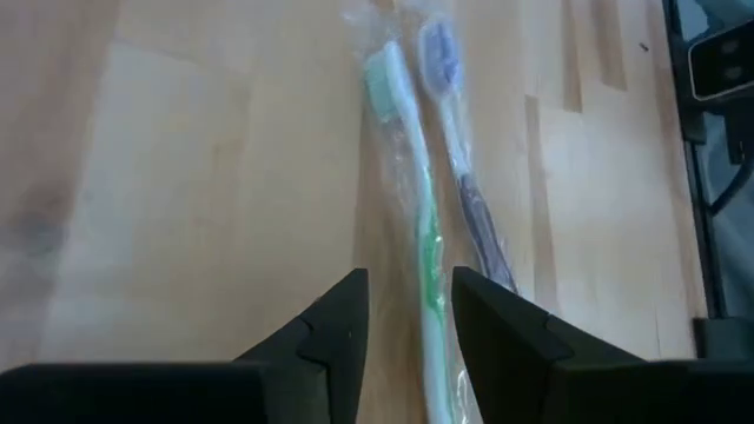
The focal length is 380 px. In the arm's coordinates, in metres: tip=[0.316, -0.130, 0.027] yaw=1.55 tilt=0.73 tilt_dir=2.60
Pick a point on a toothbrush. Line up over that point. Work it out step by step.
Toothbrush: pixel (441, 68)
Going straight down, the gripper lands at: (367, 290)
Error right in the image: about 0.029 m
Error up in the image: about 0.096 m
Image right, in the arm's axes = (cos(yaw), sin(yaw)) = (cos(1.55), sin(1.55)) = (0.021, 1.000)
Image up, in the arm's axes = (-sin(yaw), cos(yaw)) = (-1.000, 0.021)
Move = error right * image right + error up * image up = 0.029 * (0.021, 1.000) + 0.096 * (-1.000, 0.021) = (-0.095, 0.031) m
Target = tip + move = (0.316, -0.130) + (-0.095, 0.031) = (0.221, -0.099) m
Distance to move = sqrt((-0.095)^2 + 0.031^2) = 0.100 m
Lined up before moving (within 0.02 m)? 0.100 >= 0.02, so no
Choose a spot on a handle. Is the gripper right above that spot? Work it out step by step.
Handle: pixel (496, 269)
Going straight down, the gripper lands at: (367, 290)
Error right in the image: about 0.060 m
Error up in the image: about 0.010 m
Image right, in the arm's axes = (cos(yaw), sin(yaw)) = (cos(1.55), sin(1.55)) = (0.021, 1.000)
Image up, in the arm's axes = (-sin(yaw), cos(yaw)) = (-1.000, 0.021)
Move = error right * image right + error up * image up = 0.060 * (0.021, 1.000) + 0.010 * (-1.000, 0.021) = (-0.009, 0.060) m
Target = tip + move = (0.316, -0.130) + (-0.009, 0.060) = (0.307, -0.070) m
Distance to move = sqrt((-0.009)^2 + 0.060^2) = 0.061 m
Lined up (within 0.02 m)? 0.061 >= 0.02, so no
